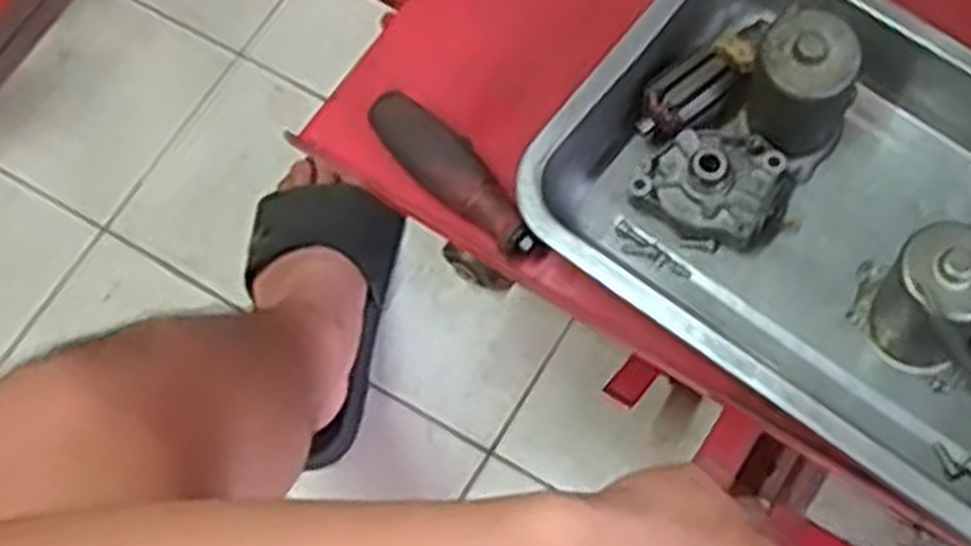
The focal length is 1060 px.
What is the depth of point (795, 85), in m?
0.515
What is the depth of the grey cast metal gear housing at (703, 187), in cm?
54.8
